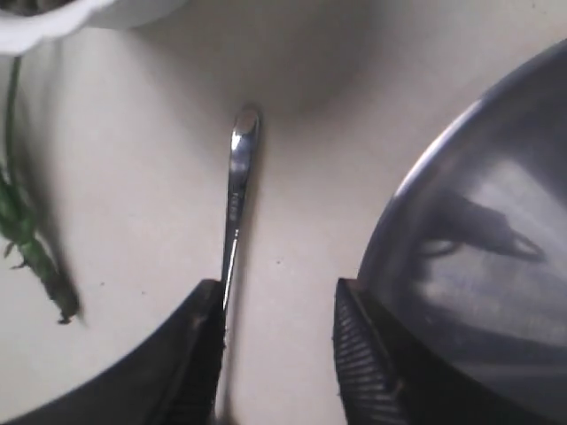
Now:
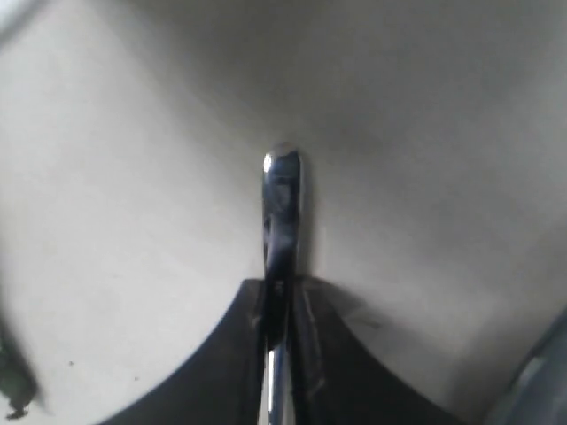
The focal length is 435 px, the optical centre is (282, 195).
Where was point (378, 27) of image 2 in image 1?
[259, 56]
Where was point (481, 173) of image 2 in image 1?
[325, 133]
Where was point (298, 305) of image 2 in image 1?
on the gripper
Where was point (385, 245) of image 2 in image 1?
[280, 183]
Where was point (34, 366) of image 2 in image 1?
[78, 286]
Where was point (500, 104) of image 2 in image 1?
[328, 92]
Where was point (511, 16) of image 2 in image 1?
[325, 44]
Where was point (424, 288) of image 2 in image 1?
[306, 209]
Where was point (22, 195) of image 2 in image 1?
[74, 169]
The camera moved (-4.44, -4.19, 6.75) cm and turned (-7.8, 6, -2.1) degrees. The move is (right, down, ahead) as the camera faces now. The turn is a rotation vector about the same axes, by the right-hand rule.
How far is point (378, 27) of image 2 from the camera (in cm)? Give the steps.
Same point in image 1: (259, 56)
Lens distortion: small
Corrected for the turn = (259, 56) rotated by (7.8, -6, 2.1) degrees = (217, -16)
Parallax in x = 217 - 378 = -161 px
Pixels from centre = 217 - 282 = -65 px
Depth = (focal length · move right - pixels from centre · move ahead) / parallax = (435 · (-4.44) - (-65) · 6.75) / (-161) = (-1931.4 - (-438.75)) / (-161) = -1492.65 / (-161) = 9.3 cm
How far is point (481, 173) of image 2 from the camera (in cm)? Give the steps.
Same point in image 1: (325, 133)
Lens distortion: small
Corrected for the turn = (325, 133) rotated by (7.8, -6, 2.1) degrees = (283, 72)
Parallax in x = 283 - 481 = -198 px
Pixels from centre = 283 - 282 = 1 px
Depth = (focal length · move right - pixels from centre · move ahead) / parallax = (435 · (-4.44) - 1 · 6.75) / (-198) = (-1931.4 - 6.75) / (-198) = -1938.15 / (-198) = 9.8 cm
